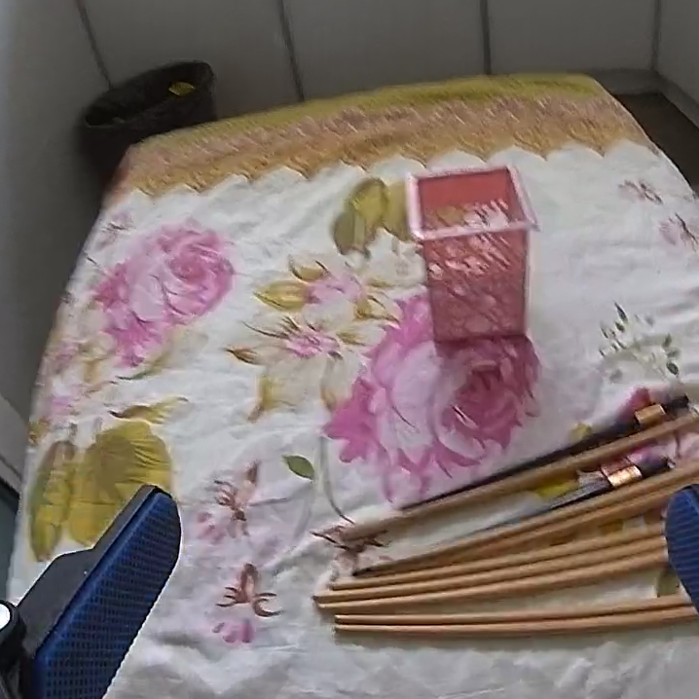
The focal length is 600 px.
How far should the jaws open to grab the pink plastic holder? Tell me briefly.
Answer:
6.7 cm wide.
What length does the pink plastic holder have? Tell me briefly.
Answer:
Somewhere around 11.9 cm.
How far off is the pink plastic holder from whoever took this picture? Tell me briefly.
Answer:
Looks like 39.7 cm.
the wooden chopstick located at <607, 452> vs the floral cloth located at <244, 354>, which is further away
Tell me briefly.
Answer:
The floral cloth, I'd say.
